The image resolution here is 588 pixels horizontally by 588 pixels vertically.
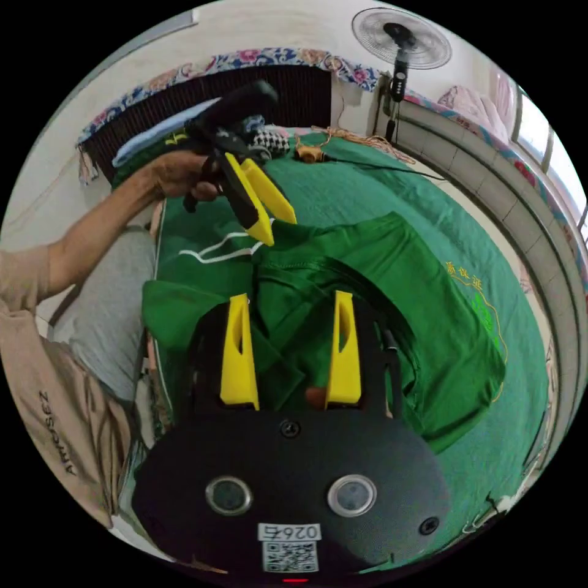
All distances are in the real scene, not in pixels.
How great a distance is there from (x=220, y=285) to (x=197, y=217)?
8.53 inches

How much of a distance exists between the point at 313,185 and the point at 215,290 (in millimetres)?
341

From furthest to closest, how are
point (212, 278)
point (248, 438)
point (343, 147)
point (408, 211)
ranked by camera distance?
point (343, 147), point (408, 211), point (212, 278), point (248, 438)

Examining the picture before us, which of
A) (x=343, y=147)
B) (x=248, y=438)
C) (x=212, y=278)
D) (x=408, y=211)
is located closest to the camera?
(x=248, y=438)

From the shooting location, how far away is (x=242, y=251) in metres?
0.266

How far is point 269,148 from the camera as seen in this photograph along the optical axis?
42.9 centimetres

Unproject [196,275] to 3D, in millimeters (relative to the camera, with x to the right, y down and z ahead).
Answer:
(-162, -33, 250)

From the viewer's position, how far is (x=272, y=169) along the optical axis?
43.5 cm

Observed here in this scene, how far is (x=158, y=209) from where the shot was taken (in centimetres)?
39.5

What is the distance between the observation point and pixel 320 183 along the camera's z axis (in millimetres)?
383

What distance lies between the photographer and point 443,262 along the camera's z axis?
0.269 metres

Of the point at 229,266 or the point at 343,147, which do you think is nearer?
the point at 229,266

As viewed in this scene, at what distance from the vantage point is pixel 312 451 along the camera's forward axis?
3.8 cm

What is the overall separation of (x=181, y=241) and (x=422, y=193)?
2.033 feet

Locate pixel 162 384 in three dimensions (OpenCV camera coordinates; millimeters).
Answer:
(-198, 129, 188)

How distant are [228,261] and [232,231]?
0.074 metres

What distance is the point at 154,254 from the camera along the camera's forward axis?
11.15 inches

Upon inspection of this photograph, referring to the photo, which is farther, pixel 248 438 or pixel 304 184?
pixel 304 184

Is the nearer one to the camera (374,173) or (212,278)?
(212,278)

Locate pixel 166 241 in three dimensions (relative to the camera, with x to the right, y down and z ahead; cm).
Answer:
(-28.3, -11.8, 30.1)

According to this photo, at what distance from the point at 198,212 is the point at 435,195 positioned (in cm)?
65.1

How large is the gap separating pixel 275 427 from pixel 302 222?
0.310 meters

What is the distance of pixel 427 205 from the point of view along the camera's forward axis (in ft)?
1.115
